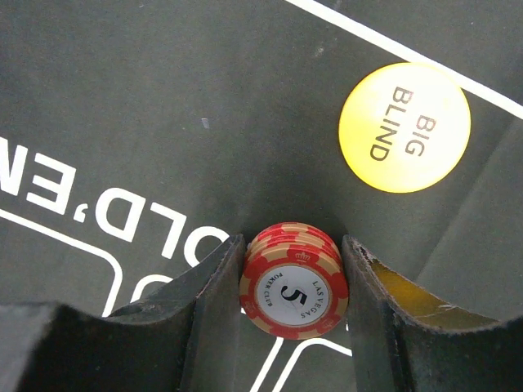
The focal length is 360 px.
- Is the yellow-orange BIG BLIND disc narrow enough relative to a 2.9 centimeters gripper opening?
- No
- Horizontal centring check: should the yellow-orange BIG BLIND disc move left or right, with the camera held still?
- Left
